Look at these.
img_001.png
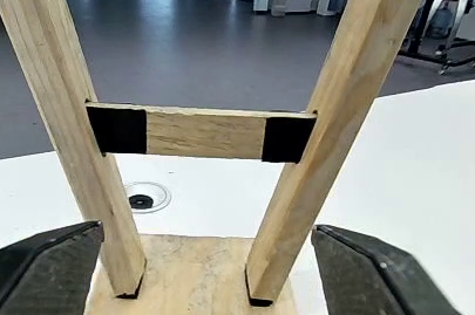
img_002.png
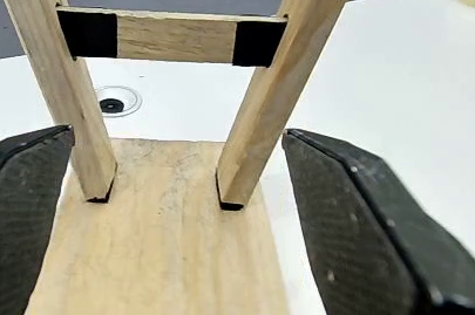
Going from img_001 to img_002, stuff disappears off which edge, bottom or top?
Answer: Top
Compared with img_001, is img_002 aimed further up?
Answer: No
